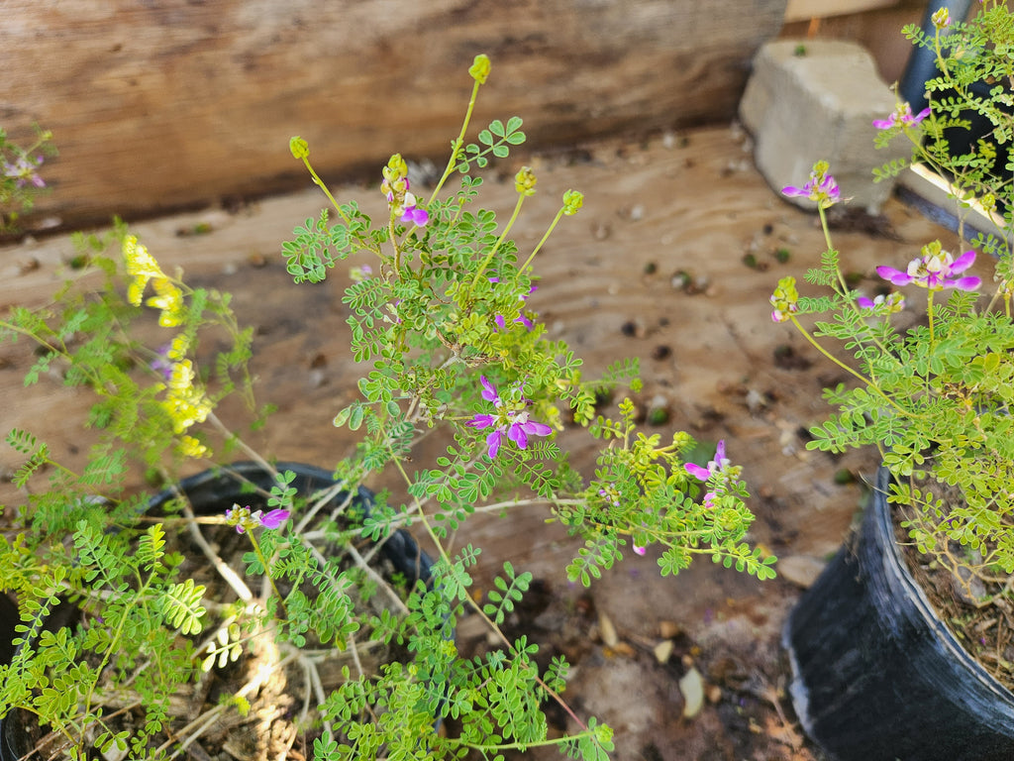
1. How much farther off is the stone block @ x=818, y=117 than the pink flower cluster @ x=506, y=421 (centimeters)? A rough figure will do.
36 centimeters.
2. Which of these two is further from the camera: pixel x=775, y=611, the green compound leaf @ x=183, y=606?
Pixel x=775, y=611.
3. camera to the purple flower @ x=934, y=270 distance pls
Measure in centimeters. A rough figure will do.
26 centimeters.
4. Could you check if pixel x=712, y=395 is closer to the camera than 32 centimeters?
No.
5. Where along the depth axis is pixel x=790, y=394, counting from the camera (centimeters)? A rough figure will do.
57 centimeters.
6. Taking depth into account, what's the distance between pixel x=721, y=234 and the stone block @ x=818, y=117 (centimeters)? A rough figure will do.
11 centimeters.
7. I'd like to know the distance between the green compound leaf @ x=183, y=606 and the purple flower @ x=934, y=270. Measure in centimeters. A rough figure will do.
27 centimeters.
8. How far off is pixel x=721, y=234 from whoever took this picture (centimeters)? A rough figure will do.
67 centimeters.
